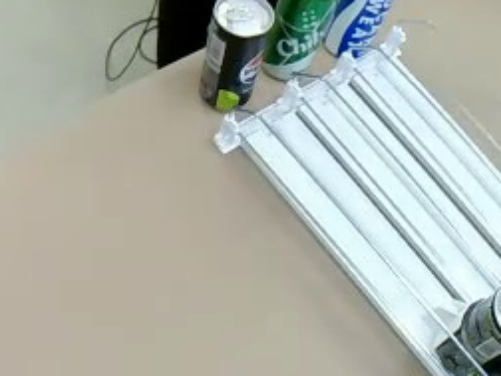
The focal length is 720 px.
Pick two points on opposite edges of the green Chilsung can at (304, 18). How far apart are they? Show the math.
Physical size ≈ 5.4 cm
Edge pixels: (274, 8), (329, 27)
Size in pixels = √((329 - 274)² + (27 - 8)²) = 58 px
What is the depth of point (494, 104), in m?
0.789
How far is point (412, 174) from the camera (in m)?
0.712
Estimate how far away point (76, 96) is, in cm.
161.8
